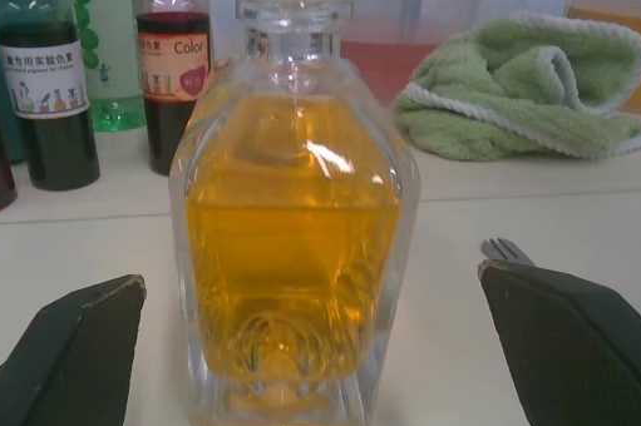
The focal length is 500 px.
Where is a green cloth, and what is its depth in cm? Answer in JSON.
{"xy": [528, 83], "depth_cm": 31.1}
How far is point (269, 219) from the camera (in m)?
0.109
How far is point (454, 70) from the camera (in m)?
0.330
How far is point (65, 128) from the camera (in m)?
0.257
